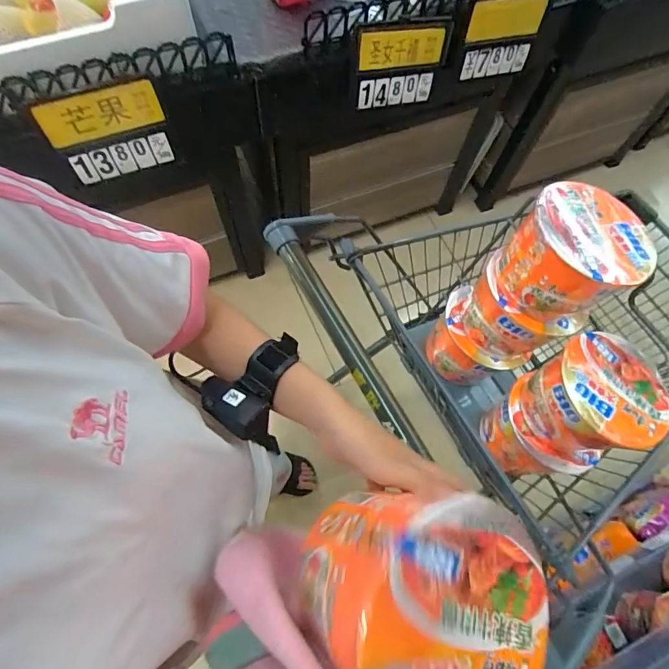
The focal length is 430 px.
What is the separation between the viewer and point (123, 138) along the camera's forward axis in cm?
77.9

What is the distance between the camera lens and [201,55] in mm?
758

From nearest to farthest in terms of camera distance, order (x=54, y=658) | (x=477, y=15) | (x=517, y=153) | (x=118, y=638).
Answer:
(x=54, y=658) < (x=118, y=638) < (x=477, y=15) < (x=517, y=153)

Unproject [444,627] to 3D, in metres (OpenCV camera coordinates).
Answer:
(0.061, 0.164, 0.238)

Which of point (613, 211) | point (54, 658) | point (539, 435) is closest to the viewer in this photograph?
point (54, 658)

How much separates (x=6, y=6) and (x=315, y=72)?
19.65 inches

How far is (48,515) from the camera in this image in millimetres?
206

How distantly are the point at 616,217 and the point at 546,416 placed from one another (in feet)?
0.842

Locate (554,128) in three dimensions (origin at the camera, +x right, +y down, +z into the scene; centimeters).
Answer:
(82.8, -77.4, 159.8)

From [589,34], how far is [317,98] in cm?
71.3

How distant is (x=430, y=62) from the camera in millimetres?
895

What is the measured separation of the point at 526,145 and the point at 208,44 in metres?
1.169

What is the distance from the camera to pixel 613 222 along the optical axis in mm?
485

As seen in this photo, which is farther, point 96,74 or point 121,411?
point 96,74

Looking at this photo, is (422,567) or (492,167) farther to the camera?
(492,167)

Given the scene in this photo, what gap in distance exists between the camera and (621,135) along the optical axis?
158.4cm

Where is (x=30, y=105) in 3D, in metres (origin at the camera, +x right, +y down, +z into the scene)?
(-0.496, -0.373, 0.694)

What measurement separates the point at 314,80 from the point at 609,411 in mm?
773

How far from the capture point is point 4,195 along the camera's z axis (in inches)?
8.47

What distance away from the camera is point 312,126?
948 mm

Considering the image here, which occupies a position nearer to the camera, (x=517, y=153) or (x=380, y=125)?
(x=380, y=125)

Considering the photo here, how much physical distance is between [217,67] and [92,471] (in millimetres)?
790

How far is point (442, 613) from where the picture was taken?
24.0 cm
